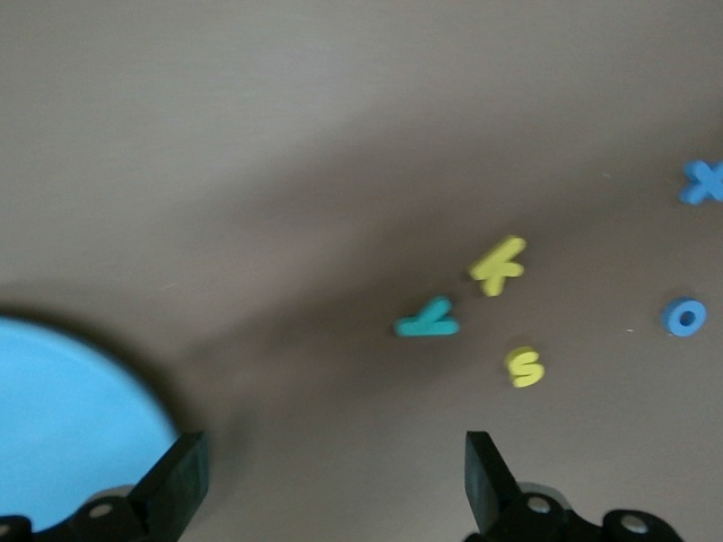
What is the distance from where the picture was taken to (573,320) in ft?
0.92

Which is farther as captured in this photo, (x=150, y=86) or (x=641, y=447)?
(x=641, y=447)

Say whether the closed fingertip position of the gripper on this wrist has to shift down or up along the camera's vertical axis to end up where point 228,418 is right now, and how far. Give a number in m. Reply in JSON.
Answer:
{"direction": "down", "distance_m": 0.028}

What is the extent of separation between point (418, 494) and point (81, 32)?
1.104 feet

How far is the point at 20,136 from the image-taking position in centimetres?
21.7

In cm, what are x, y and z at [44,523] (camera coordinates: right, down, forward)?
(-20.1, 15.5, 27.3)

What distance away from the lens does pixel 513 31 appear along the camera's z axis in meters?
0.23

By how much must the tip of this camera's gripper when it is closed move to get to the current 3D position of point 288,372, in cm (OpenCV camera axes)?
(-3.7, -0.3, 10.6)

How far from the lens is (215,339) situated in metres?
0.26

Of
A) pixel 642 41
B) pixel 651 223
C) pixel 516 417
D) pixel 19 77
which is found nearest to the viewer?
pixel 19 77

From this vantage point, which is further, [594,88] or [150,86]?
[594,88]

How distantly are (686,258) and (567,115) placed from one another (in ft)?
0.41

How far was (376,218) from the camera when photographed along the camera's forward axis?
24.8cm

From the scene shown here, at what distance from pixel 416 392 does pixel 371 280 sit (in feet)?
0.27

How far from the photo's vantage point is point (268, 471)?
0.952ft

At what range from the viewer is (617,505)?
1.086 feet

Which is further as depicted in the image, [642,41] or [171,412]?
[171,412]

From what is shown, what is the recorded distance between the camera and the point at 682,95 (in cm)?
24.5

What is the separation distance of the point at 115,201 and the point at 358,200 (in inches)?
5.09

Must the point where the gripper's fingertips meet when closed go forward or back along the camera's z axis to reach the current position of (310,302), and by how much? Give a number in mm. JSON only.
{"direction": "forward", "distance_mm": 94}

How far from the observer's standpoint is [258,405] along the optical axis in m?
0.28

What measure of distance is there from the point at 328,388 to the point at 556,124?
0.675 feet

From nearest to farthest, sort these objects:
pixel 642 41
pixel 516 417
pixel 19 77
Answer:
pixel 19 77, pixel 642 41, pixel 516 417

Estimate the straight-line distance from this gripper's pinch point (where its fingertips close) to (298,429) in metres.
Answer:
0.13

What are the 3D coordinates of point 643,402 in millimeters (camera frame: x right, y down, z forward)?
(196, 89, 305)

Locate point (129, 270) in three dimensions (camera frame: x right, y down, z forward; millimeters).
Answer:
(-131, -3, 242)

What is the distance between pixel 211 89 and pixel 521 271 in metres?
0.20
